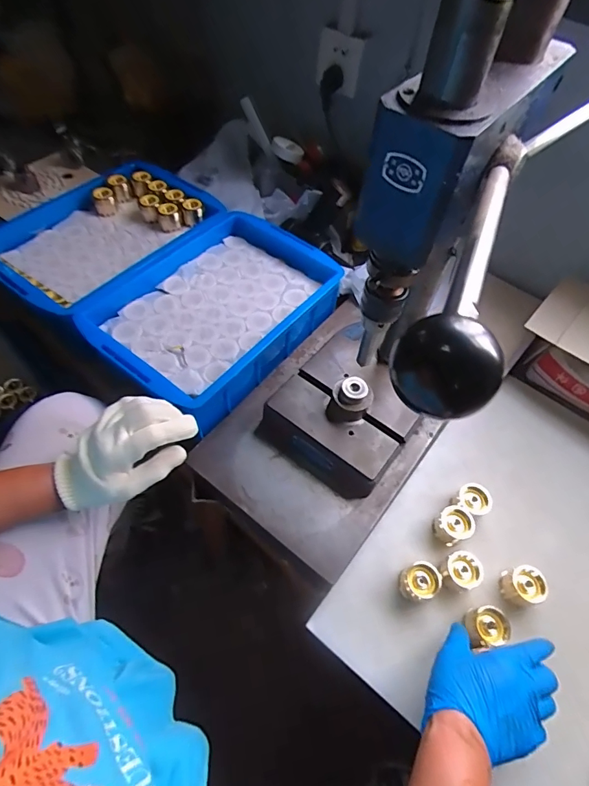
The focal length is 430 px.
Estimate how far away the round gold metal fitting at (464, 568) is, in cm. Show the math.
Edge pixels: (439, 570), (483, 570)
Physical size ~ 5.2 cm
Size in the image = 483 - 439 = 44 px
Distance = focal length * physical size / size in the image = 430 * 5.2 / 44 = 50.8 cm
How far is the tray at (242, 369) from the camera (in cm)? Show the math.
Edge pixels: (135, 383), (290, 233)
Physical size ~ 33.6 cm
Size in the image = sqrt((290 - 135)**2 + (383 - 233)**2) = 216 px
Distance = focal length * physical size / size in the image = 430 * 33.6 / 216 = 66.9 cm
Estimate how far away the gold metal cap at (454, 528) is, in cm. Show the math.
Edge pixels: (432, 525), (475, 525)
Physical size ~ 5.4 cm
Size in the image = 475 - 432 = 43 px
Distance = focal length * physical size / size in the image = 430 * 5.4 / 43 = 54.0 cm
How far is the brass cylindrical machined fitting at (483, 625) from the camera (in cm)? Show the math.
Edge pixels: (464, 625), (510, 626)
Physical size ~ 5.2 cm
Size in the image = sqrt((510 - 464)**2 + (626 - 625)**2) = 46 px
Distance = focal length * physical size / size in the image = 430 * 5.2 / 46 = 48.6 cm
